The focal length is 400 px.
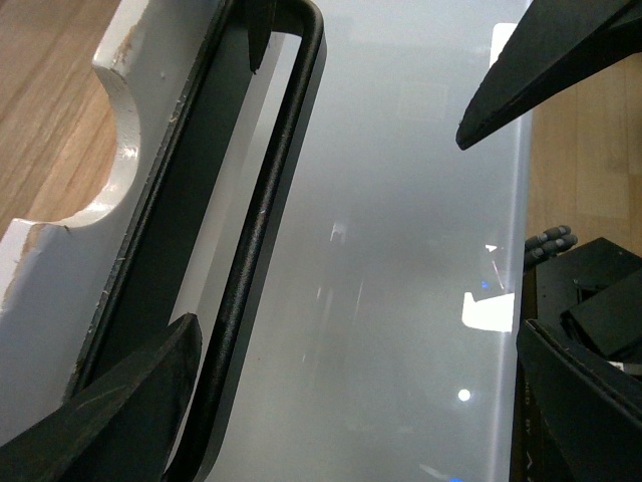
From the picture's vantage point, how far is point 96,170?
17.1 centimetres

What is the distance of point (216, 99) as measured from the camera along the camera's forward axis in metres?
0.13

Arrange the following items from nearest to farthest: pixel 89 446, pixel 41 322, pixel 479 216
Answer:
pixel 89 446, pixel 41 322, pixel 479 216

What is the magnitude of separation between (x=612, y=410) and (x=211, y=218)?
0.380 feet

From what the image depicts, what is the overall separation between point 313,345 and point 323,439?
0.06 m

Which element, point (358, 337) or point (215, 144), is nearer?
point (215, 144)

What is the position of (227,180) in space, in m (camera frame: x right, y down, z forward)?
(-0.033, -0.023, 0.141)

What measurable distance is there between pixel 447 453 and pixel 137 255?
0.21 metres

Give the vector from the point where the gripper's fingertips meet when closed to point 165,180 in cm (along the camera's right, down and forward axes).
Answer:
(-5.2, -4.0, 0.8)

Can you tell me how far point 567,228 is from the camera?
0.99 meters

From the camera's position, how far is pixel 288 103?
12.5 cm

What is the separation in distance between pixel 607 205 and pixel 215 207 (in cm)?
133.1

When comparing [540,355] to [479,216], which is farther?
[479,216]

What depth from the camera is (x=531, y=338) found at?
0.315 ft

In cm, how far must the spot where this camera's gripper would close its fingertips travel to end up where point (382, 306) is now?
17.4

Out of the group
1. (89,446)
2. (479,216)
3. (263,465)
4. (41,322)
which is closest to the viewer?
(89,446)

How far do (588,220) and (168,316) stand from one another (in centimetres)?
130.4

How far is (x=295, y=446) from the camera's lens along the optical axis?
248mm

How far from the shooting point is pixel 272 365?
10.58 inches

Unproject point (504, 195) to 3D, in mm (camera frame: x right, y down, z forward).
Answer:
(132, -37, 286)

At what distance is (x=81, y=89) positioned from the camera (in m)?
0.19

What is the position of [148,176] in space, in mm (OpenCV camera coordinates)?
(-47, -19, 108)

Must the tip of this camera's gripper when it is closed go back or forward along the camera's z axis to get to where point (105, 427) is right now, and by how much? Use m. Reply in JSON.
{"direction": "back", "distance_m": 0.038}

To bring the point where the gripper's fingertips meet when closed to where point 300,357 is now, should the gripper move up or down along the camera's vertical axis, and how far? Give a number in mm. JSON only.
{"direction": "down", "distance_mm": 53}

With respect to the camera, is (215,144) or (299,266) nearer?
(215,144)

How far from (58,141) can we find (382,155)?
21.6 cm

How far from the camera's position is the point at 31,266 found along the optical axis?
79mm
